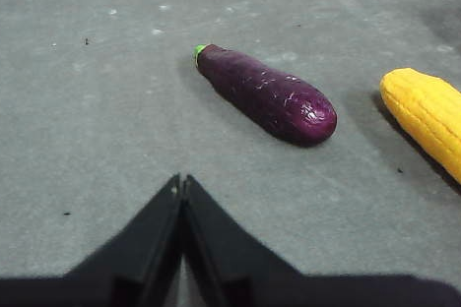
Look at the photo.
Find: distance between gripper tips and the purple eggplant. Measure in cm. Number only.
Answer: 20.5
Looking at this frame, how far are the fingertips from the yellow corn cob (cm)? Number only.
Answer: 22.7
